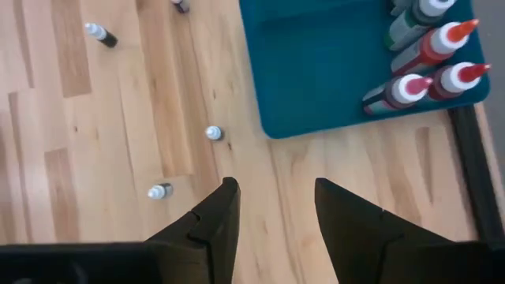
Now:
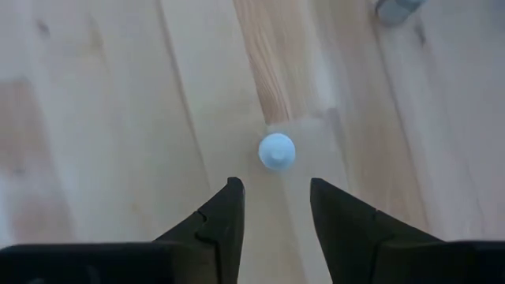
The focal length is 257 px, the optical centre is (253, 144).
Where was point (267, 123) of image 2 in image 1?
[164, 177]
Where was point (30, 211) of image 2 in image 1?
[61, 207]
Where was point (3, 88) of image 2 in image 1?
[56, 153]
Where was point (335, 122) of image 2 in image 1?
[192, 180]
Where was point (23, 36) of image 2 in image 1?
[67, 131]
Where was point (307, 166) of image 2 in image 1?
[179, 197]
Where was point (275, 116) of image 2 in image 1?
[168, 174]
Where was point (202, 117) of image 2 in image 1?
[138, 173]
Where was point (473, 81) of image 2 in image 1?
[249, 167]
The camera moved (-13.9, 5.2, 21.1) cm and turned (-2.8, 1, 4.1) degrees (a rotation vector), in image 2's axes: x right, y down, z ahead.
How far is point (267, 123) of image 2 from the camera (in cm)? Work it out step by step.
Match in image 1: (164, 177)
Lens distortion: small
Without the rotation = (164, 177) rotated by (2.8, -1, -4.1) degrees = (162, 171)
Disparity in x = 162 - 267 = -105 px
Pixels from centre = 162 - 253 = -91 px
Depth = (focal length * move right - pixels from centre * move ahead) / disparity = (257 * (-13.9) - (-91) * 21.1) / (-105) = (-3572.3 - (-1920.1)) / (-105) = -1652.2 / (-105) = 15.7 cm
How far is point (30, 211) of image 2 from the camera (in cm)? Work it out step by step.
Match in image 1: (61, 207)
Lens distortion: small
Without the rotation = (61, 207) rotated by (2.8, -1, -4.1) degrees = (61, 208)
Disparity in x = 61 - 30 = 31 px
Pixels from centre = 61 - 253 = -192 px
Depth = (focal length * move right - pixels from centre * move ahead) / disparity = (257 * (-13.9) - (-192) * 21.1) / 31 = (-3572.3 - (-4051.2)) / 31 = 478.9 / 31 = 15.4 cm
